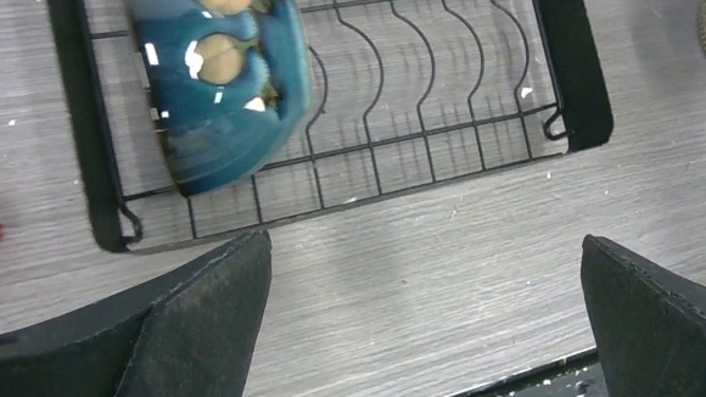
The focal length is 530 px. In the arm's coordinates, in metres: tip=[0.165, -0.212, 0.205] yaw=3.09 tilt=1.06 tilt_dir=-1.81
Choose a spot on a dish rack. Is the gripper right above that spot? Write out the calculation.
Dish rack: at (460, 83)
Spot straight below the gripper: (329, 262)
Gap right in the image ≈ 0.085 m
Gap up in the image ≈ 0.124 m
Image right, in the arm's axes = (cos(yaw), sin(yaw)) = (cos(3.09), sin(3.09)) = (-0.999, 0.052)
Image up, in the arm's axes = (-sin(yaw), cos(yaw)) = (-0.052, -0.999)
Move = gap right × image right + gap up × image up = 0.085 × (-0.999, 0.052) + 0.124 × (-0.052, -0.999) = (-0.091, -0.119) m
New position = tip + move = (0.165, -0.212) + (-0.091, -0.119) = (0.074, -0.331) m
Length of the move = √((-0.091)² + (-0.119)²) = 0.150 m
Lined up (within 0.02 m)? 0.150 ≥ 0.02, so no
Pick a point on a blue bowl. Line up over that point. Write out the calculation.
Blue bowl: at (212, 16)
Spot straight below the gripper: (329, 262)
Gap right in the image ≈ -0.067 m
Gap up in the image ≈ 0.090 m
Image right, in the arm's axes = (cos(yaw), sin(yaw)) = (cos(3.09), sin(3.09)) = (-0.999, 0.052)
Image up, in the arm's axes = (-sin(yaw), cos(yaw)) = (-0.052, -0.999)
Move = gap right × image right + gap up × image up = -0.067 × (-0.999, 0.052) + 0.090 × (-0.052, -0.999) = (0.062, -0.093) m
New position = tip + move = (0.165, -0.212) + (0.062, -0.093) = (0.227, -0.305) m
Length of the move = √(0.062² + (-0.093)²) = 0.112 m
Lined up to begin with (within 0.02 m)? 0.112 ≥ 0.02, so no
